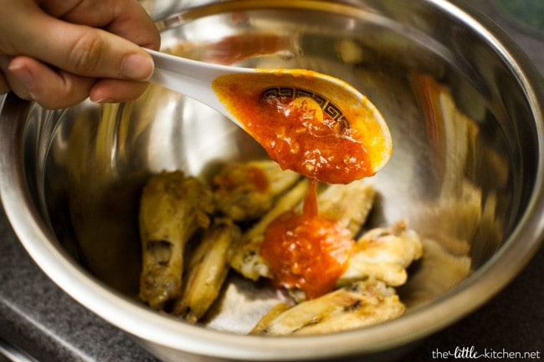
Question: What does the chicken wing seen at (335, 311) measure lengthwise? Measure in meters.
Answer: 0.07

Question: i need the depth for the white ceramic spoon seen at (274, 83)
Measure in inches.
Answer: 17

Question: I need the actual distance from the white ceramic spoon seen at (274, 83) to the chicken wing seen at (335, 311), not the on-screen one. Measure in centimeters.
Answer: 11

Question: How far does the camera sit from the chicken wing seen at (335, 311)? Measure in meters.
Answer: 0.42

